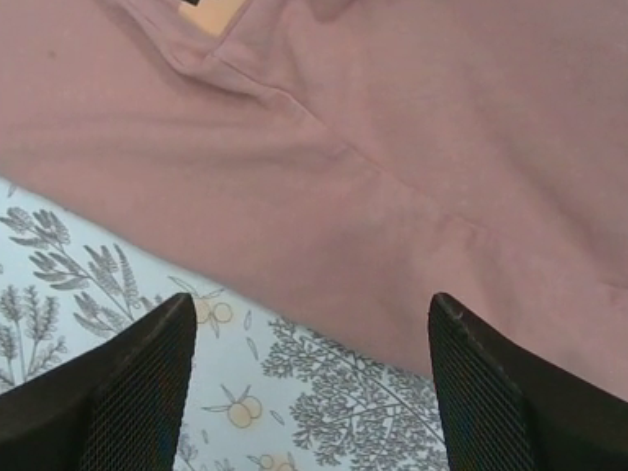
Q1. Is the separation between the pink cloth at (x=520, y=76) and the tool tip below 7 cm? Return a boolean.
A1. False

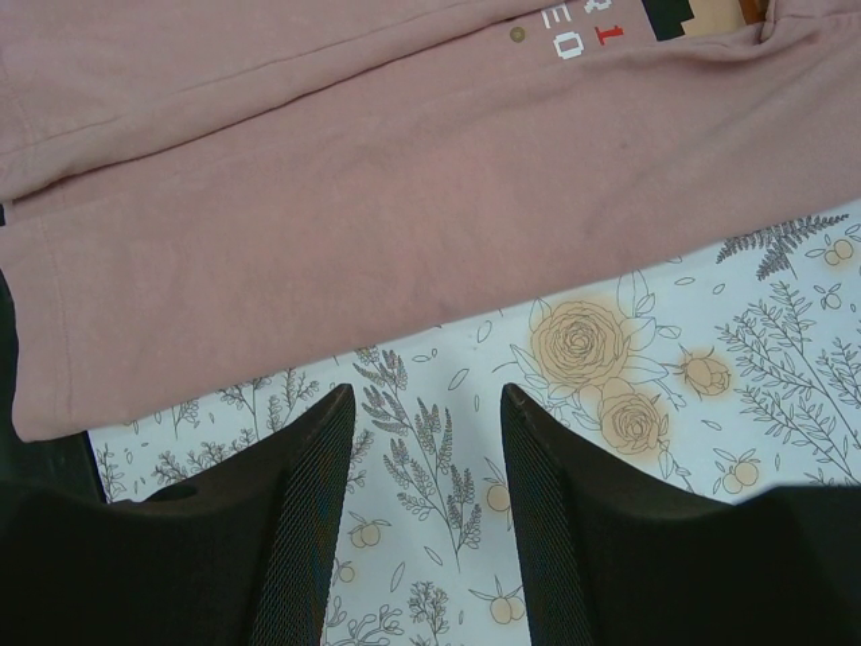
Q2. Is the separation between the pink cloth at (x=489, y=171) and the tool tip below 6 cm? Return a boolean.
A2. False

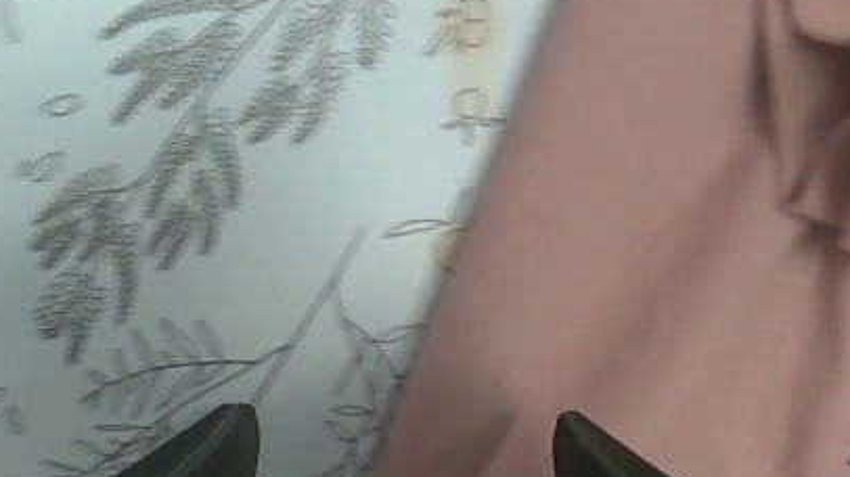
Q3. Is the separation between the pink cloth at (x=807, y=101) and the tool tip below 5.9 cm? Return a boolean.
A3. False

